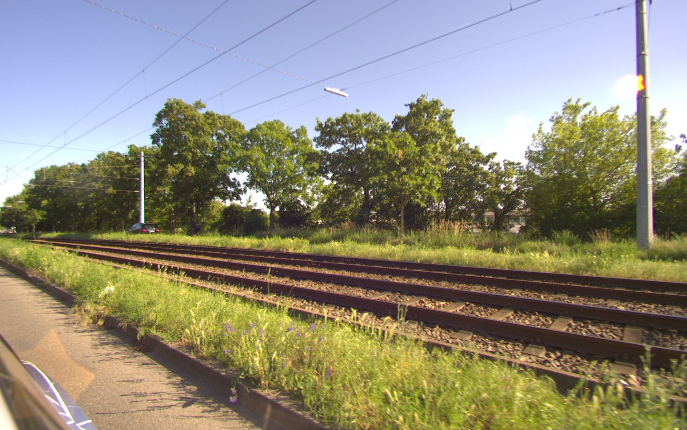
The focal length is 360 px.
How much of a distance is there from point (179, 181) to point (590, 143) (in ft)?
109

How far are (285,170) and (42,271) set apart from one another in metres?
24.6

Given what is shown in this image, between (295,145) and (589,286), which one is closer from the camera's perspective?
(589,286)

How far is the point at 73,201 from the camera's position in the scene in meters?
67.2

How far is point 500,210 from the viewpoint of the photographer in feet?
81.1

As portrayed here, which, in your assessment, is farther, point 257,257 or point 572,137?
point 572,137

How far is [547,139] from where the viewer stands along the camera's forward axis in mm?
21731

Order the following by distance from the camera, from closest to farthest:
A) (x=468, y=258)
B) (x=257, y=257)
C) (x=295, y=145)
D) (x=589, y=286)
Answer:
(x=589, y=286), (x=468, y=258), (x=257, y=257), (x=295, y=145)

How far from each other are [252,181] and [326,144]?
1160cm

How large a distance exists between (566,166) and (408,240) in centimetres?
1233

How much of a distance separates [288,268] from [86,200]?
63.9 meters

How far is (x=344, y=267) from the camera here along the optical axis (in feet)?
30.3

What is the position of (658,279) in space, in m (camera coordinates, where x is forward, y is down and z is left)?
(7.10, 1.26, -6.37)

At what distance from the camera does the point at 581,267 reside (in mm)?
8094

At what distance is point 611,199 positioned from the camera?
63.0ft

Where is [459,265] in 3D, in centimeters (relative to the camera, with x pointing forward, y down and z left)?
(966, 136, -329)

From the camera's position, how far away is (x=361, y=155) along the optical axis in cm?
2858

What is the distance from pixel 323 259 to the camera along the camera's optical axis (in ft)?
38.7

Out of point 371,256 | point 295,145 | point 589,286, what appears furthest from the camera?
point 295,145

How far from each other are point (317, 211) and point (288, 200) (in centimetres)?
876

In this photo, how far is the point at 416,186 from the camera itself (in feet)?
60.7

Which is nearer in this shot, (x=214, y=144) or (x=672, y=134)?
(x=672, y=134)

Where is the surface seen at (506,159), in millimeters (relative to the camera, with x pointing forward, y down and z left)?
(28366, -4155, -13380)
